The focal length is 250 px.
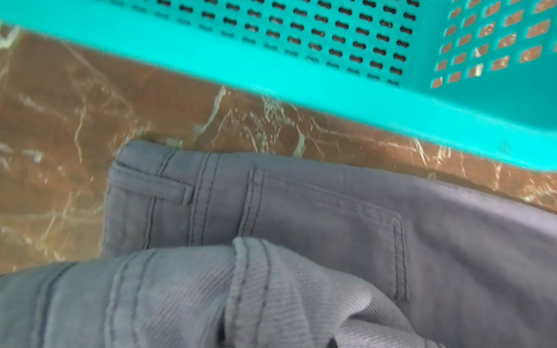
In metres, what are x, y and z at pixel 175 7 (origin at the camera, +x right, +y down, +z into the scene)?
(-0.069, -0.107, 0.183)

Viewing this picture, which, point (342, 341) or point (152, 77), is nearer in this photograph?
point (342, 341)

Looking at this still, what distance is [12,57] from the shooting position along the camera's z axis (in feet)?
0.65

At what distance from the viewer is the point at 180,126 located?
191mm

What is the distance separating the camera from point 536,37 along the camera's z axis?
104mm

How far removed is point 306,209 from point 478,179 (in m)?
0.14

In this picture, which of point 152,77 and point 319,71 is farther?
point 152,77

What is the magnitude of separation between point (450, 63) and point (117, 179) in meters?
0.24

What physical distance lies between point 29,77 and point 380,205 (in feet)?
0.88

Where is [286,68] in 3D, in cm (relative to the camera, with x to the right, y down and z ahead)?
(0.3, -3.1, 8.0)

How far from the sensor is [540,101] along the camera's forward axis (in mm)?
94

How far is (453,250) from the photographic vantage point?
17.9cm

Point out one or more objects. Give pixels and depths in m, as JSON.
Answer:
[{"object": "long pants", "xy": [332, 214], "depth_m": 0.184}]

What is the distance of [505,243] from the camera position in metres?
0.18

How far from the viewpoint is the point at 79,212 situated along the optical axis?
0.654 ft

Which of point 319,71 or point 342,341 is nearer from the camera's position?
point 319,71

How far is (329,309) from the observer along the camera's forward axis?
87mm

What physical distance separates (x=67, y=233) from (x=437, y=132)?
0.25 meters
